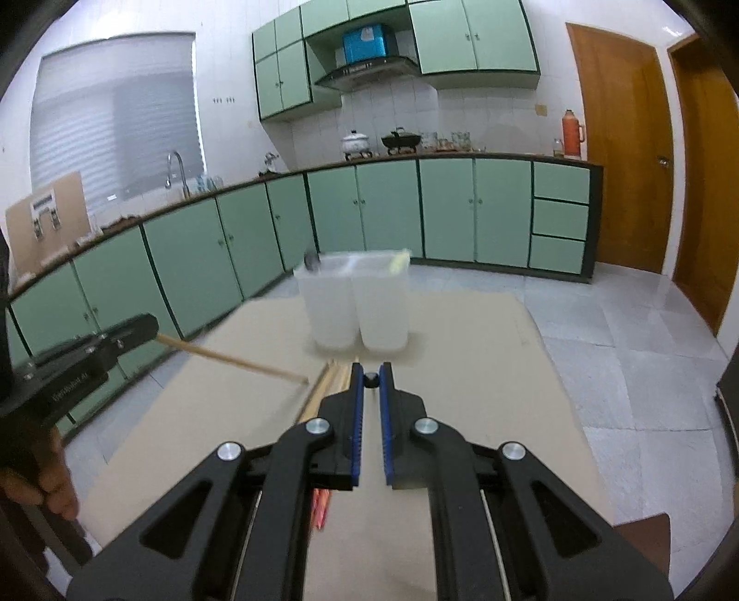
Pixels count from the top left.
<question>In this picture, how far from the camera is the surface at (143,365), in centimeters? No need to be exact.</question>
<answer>Close to 113 cm.</answer>
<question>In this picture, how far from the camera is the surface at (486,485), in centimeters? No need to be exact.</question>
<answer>Close to 6 cm.</answer>
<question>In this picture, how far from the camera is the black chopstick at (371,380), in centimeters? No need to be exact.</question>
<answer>Close to 12 cm.</answer>
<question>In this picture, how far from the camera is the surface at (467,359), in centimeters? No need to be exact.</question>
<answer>Close to 36 cm.</answer>
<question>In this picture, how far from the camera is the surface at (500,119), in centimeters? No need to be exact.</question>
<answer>Close to 164 cm.</answer>
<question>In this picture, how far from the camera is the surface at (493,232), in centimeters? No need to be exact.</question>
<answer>Close to 164 cm.</answer>
